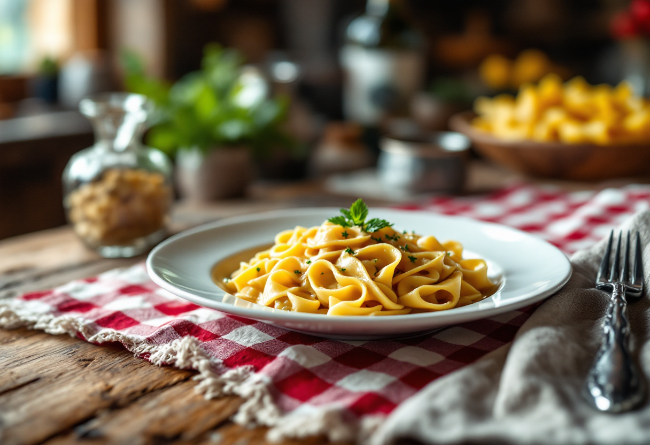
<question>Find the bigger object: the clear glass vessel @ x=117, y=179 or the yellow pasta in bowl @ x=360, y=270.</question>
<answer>the yellow pasta in bowl</answer>
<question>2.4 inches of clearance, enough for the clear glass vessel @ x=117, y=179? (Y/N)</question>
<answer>N</answer>
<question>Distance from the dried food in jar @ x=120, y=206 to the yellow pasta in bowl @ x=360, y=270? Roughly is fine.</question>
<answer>approx. 10 inches</answer>
